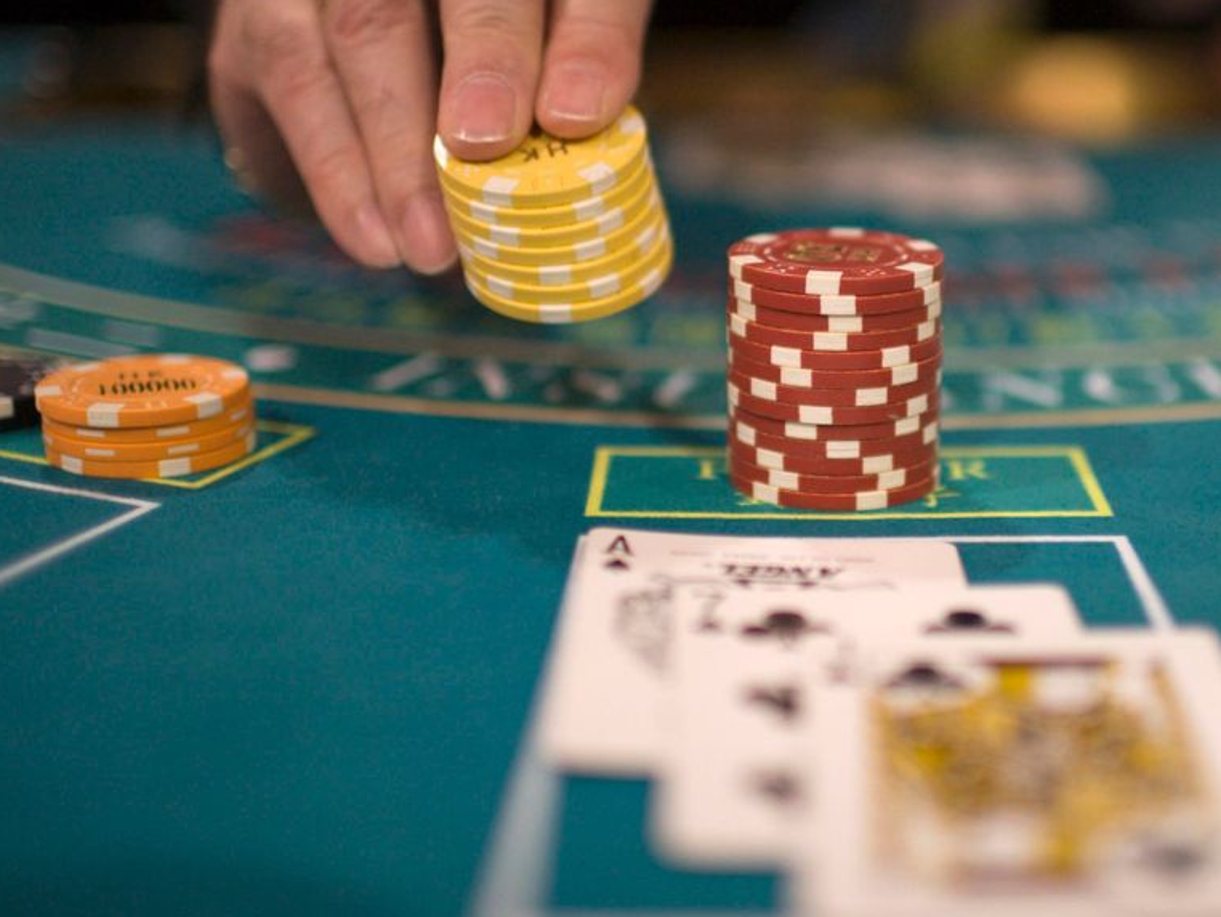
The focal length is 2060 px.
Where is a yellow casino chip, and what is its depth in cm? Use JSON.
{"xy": [550, 165], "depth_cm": 37.4}
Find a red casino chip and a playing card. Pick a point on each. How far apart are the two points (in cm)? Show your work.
Red casino chip: at (835, 262), depth ≈ 38.6 cm
Playing card: at (641, 624), depth ≈ 31.4 cm
Difference across the image ≈ 6.5 cm
Depth difference = 38.6 - 31.4 = 7.2 cm
Straight-line distance = √(difference across the image² + depth difference²) = √(6.5² + 7.2²) = 9.7 cm
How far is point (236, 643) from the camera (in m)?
0.32
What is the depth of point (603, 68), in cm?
39.2
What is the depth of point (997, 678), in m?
0.29
